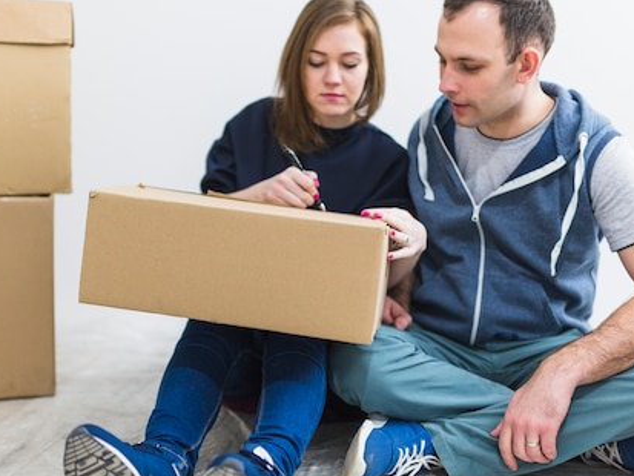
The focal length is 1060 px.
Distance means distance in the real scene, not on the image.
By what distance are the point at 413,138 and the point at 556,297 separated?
1.06ft

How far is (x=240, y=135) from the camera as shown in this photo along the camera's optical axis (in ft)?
5.51

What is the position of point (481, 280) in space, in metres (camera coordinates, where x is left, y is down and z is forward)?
(-0.24, 0.06, 1.54)

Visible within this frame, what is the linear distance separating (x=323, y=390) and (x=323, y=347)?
0.26ft

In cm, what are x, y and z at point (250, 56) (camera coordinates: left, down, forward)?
(14, -37, 218)

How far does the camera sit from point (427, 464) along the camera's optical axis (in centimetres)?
143

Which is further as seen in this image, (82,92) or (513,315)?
(82,92)

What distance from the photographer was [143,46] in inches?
86.8

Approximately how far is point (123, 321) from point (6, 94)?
0.82m

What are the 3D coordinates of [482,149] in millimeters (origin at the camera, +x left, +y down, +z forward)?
(-241, -128, 1559)

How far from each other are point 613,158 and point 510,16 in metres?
0.24

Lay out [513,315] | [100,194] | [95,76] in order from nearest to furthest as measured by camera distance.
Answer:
1. [100,194]
2. [513,315]
3. [95,76]

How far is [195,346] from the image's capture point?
1.40 metres

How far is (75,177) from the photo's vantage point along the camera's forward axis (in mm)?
2260

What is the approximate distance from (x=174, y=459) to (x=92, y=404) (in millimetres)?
561

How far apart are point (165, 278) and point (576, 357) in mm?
536

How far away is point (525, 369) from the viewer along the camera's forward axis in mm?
1530

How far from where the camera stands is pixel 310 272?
4.14ft

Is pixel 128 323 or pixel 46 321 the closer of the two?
pixel 46 321

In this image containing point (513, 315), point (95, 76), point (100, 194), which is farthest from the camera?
point (95, 76)

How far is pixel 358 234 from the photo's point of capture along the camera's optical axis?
125cm

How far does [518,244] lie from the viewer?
152cm

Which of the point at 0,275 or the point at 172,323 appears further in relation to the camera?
the point at 172,323
